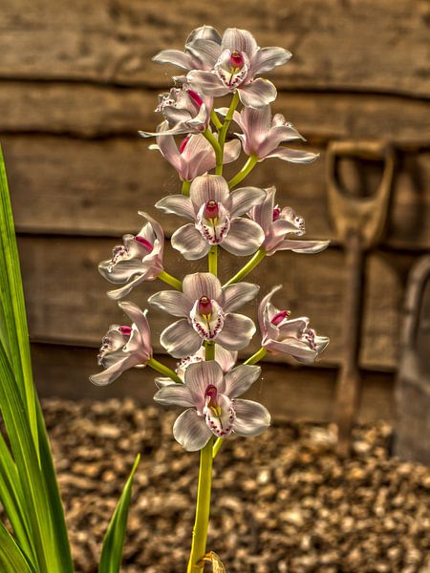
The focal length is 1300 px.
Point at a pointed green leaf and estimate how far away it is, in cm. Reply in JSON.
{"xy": [117, 529], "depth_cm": 121.4}
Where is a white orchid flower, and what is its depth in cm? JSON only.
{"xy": [214, 404], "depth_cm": 95.8}
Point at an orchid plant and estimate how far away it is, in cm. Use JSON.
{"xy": [205, 236], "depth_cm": 94.0}
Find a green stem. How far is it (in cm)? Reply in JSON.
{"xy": [202, 509], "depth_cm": 101.1}
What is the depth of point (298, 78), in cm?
273.5
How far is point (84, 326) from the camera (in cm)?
302.0
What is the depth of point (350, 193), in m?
2.73
